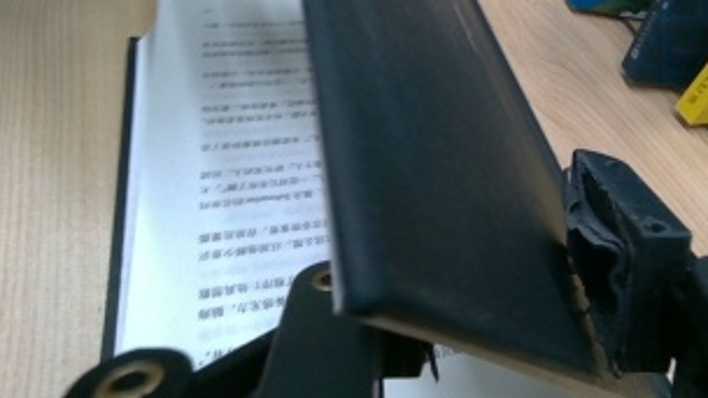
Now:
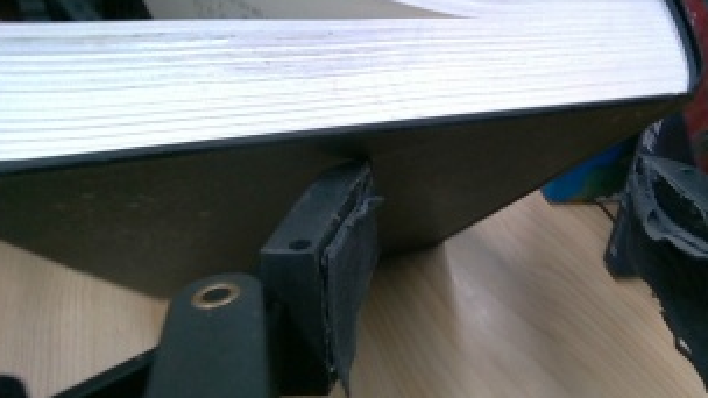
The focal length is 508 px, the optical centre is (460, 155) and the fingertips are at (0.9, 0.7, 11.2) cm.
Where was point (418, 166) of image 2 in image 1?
out of view
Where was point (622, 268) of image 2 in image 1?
[640, 76]
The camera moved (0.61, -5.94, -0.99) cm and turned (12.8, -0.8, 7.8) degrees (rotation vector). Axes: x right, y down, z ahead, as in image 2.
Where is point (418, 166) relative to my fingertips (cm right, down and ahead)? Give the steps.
In image 1: out of view, so can't triangulate
Estimated depth: about 13.7 cm
Right of the camera = (x - centre x) * depth / focal length = (418 - 460) * 13.7 / 508 = -1.1 cm
Down from the camera = (y - centre y) * depth / focal length = (166 - 155) * 13.7 / 508 = 0.3 cm
From the fingertips = (right, down, depth) - fingertips = (-1.1, 0.3, 13.7) - (0.9, 0.7, 11.2) = (-2.0, -0.4, 2.5) cm
Between the fingers? no
